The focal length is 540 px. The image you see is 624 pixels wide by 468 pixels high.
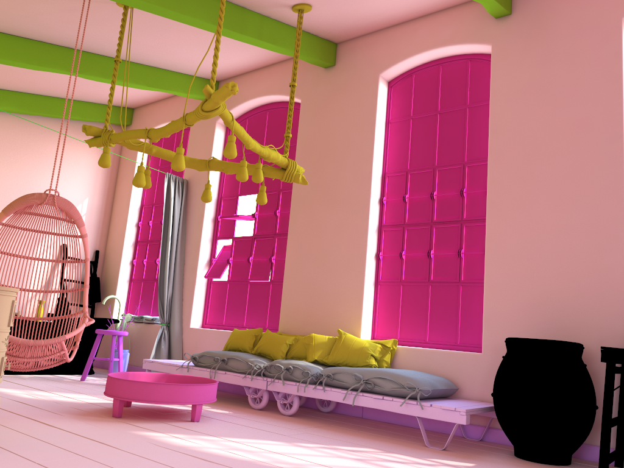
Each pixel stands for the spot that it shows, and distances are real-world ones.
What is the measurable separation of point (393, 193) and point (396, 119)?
2.76 feet

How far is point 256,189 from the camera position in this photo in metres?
7.02

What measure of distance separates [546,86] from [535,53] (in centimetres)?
35

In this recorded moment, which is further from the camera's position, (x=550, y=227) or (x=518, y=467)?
(x=550, y=227)

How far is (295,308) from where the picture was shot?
5.96m

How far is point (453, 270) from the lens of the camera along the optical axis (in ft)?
16.9

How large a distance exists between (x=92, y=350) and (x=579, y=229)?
520 cm

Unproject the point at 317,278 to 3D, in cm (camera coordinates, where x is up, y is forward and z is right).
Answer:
(-42, 585, 6)

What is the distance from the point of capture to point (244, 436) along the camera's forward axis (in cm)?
373

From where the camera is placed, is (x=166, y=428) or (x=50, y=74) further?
(x=50, y=74)

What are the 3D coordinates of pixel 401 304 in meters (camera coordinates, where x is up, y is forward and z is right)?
(-0.65, 5.42, 0.90)

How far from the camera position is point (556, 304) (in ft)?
14.2

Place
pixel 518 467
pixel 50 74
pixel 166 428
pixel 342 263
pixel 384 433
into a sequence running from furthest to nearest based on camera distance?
pixel 50 74 → pixel 342 263 → pixel 384 433 → pixel 166 428 → pixel 518 467

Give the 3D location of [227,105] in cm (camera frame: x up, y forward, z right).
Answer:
(184, 737, -115)

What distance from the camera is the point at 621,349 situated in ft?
11.2

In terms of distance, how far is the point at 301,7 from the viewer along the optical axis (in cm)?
516

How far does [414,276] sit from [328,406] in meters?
1.57

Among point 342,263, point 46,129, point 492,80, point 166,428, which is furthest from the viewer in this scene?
point 46,129

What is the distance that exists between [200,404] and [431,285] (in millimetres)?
2454

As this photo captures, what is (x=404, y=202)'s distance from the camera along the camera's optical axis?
562 centimetres

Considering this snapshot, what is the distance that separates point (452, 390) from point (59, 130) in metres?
6.68

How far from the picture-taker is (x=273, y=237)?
263 inches

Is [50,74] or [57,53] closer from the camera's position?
[57,53]
